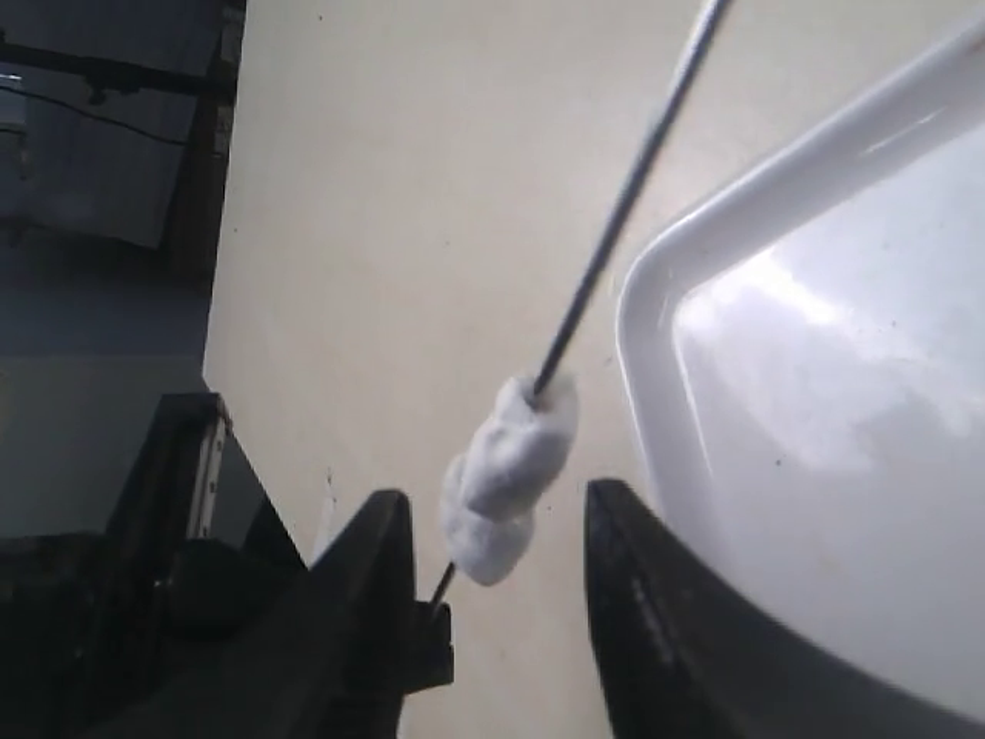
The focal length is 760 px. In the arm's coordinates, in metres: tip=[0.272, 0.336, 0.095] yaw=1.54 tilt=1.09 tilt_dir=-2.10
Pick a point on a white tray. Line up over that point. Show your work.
White tray: at (802, 319)
Spot straight below the gripper: (892, 510)
Error right in the image ≈ -0.022 m
Error up in the image ≈ 0.045 m
Image right, in the arm's axes = (cos(yaw), sin(yaw)) = (cos(1.54), sin(1.54)) = (0.031, 1.000)
Image up, in the arm's axes = (-sin(yaw), cos(yaw)) = (-1.000, 0.031)
Move = error right × image right + error up × image up = -0.022 × (0.031, 1.000) + 0.045 × (-1.000, 0.031) = (-0.046, -0.021) m
Goal = tip + move = (0.272, 0.336) + (-0.046, -0.021) = (0.226, 0.315) m
Length of the move = √((-0.046)² + (-0.021)²) = 0.051 m
Lined up already (within 0.02 m)? 0.051 ≥ 0.02, so no
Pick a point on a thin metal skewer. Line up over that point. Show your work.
Thin metal skewer: at (713, 26)
Spot straight below the gripper: (892, 510)
Error right in the image ≈ -0.048 m
Error up in the image ≈ 0.134 m
Image right, in the arm's axes = (cos(yaw), sin(yaw)) = (cos(1.54), sin(1.54)) = (0.031, 1.000)
Image up, in the arm's axes = (-sin(yaw), cos(yaw)) = (-1.000, 0.031)
Move = error right × image right + error up × image up = -0.048 × (0.031, 1.000) + 0.134 × (-1.000, 0.031) = (-0.135, -0.044) m
Goal = tip + move = (0.272, 0.336) + (-0.135, -0.044) = (0.137, 0.292) m
Length of the move = √((-0.135)² + (-0.044)²) = 0.142 m
Lined up already (within 0.02 m)? 0.142 ≥ 0.02, so no
